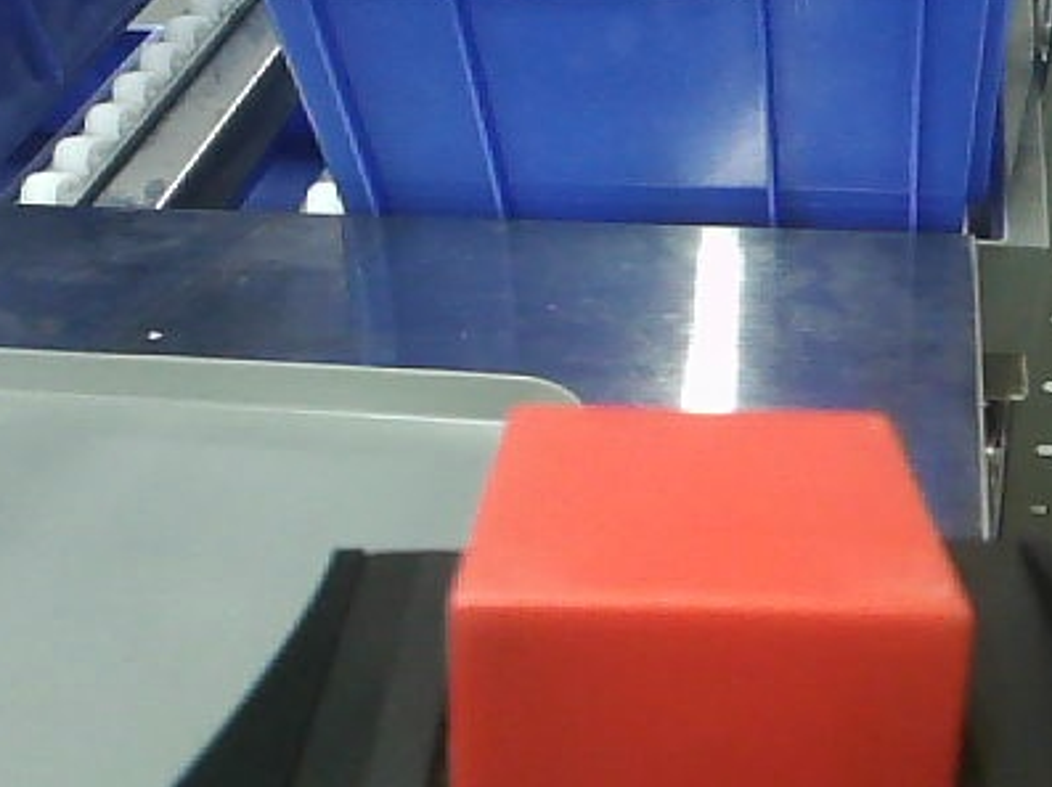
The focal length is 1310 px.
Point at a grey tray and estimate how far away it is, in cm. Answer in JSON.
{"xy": [91, 536], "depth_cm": 45.0}
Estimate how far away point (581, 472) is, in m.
0.096
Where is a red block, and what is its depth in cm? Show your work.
Position in the image: (708, 626)
Opposite edges: (451, 683), (965, 683)
Apparent size = 965 − 451 = 514 px
Real size ≈ 3.2 cm
Distance = focal length × real size ÷ apparent size = 1310 × 3.2 ÷ 514 = 8.2 cm
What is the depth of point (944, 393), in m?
0.495
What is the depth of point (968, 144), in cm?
58.1
